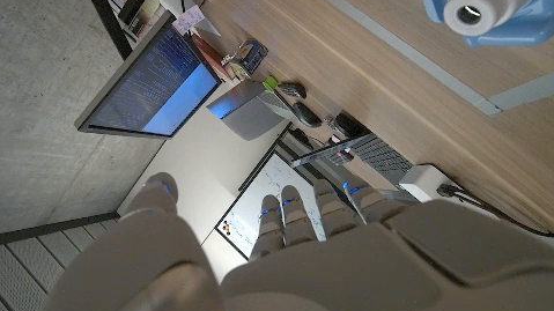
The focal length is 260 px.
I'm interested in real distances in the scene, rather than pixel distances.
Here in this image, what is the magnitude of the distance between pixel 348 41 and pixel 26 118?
1516 mm

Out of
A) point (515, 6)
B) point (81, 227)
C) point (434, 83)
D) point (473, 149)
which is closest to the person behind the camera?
point (515, 6)

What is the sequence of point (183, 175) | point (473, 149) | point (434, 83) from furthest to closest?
point (183, 175), point (473, 149), point (434, 83)

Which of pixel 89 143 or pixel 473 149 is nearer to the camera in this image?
pixel 473 149

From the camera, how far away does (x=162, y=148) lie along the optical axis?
2456 mm

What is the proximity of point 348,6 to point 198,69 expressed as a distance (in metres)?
0.76

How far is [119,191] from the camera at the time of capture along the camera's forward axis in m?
2.31

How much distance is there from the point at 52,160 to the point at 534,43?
1.94 m

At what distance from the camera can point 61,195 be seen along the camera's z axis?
5.335ft

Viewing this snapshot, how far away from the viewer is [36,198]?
4.684ft

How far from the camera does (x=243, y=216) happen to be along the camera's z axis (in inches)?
84.53

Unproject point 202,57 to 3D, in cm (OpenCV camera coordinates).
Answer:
(-27.1, -32.1, 91.8)

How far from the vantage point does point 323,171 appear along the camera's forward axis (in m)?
2.05

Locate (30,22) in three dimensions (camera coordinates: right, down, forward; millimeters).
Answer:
(-981, -487, 934)

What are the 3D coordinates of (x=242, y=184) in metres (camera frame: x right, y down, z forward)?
(-0.316, 0.238, 2.208)

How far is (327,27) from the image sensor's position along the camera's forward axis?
1.234ft

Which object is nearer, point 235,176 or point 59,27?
point 59,27

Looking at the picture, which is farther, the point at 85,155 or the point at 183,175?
the point at 183,175

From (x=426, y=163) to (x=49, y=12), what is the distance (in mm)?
1408

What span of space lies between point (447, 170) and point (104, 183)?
7.681 ft

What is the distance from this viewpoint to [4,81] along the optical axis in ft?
3.12

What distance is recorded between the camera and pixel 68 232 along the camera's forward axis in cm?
174.8

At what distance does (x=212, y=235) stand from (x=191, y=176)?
563mm
